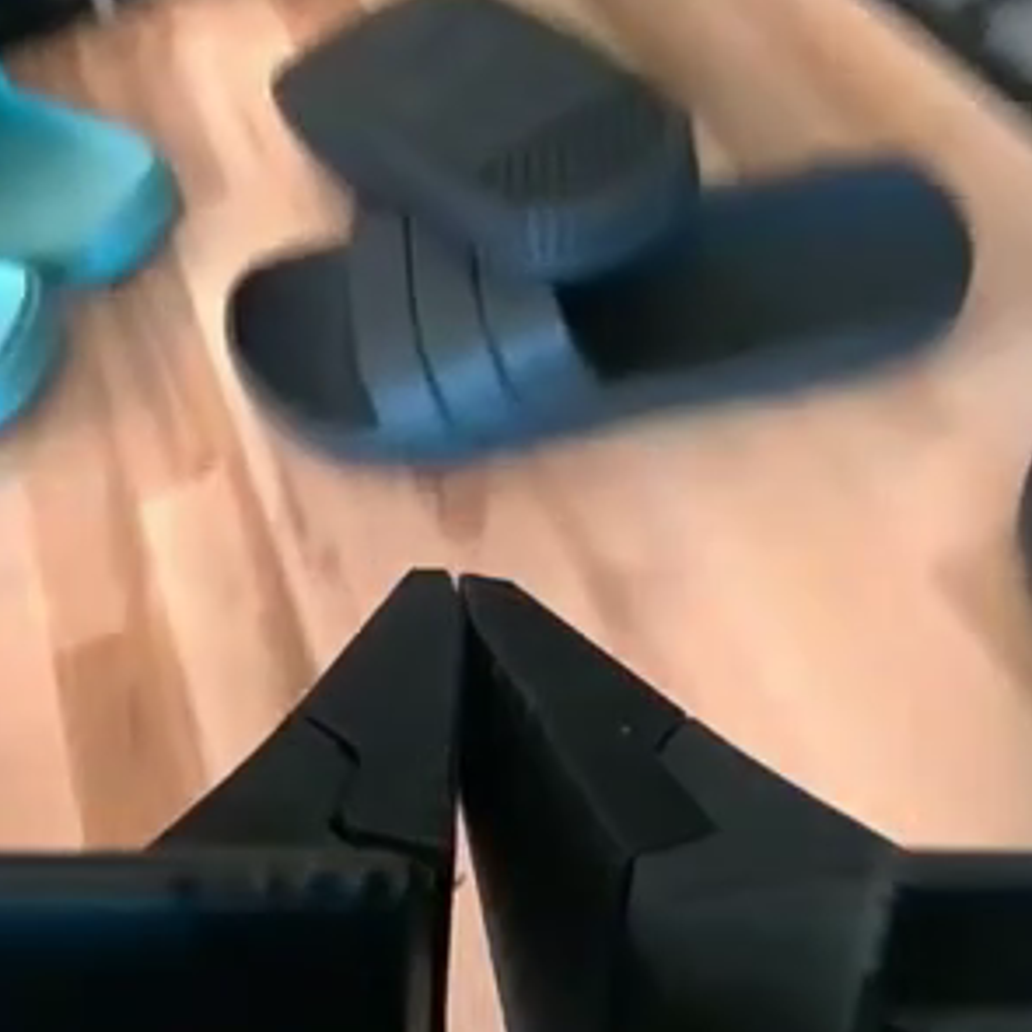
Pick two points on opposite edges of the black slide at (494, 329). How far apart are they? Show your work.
Real size: about 24.7 cm
Edges: (234, 358), (968, 278)
Size in pixels = sqrt((968 - 234)^2 + (358 - 278)^2) = 738 px
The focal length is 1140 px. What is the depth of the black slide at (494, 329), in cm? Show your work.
Depth = focal length * real size / size in pixels = 1140 * 24.7 / 738 = 38.2 cm
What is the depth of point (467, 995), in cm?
30.4
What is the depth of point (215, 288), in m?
0.486
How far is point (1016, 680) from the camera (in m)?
0.312
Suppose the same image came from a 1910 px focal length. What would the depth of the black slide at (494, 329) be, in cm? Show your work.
Depth = focal length * real size / size in pixels = 1910 * 24.7 / 738 = 63.9 cm
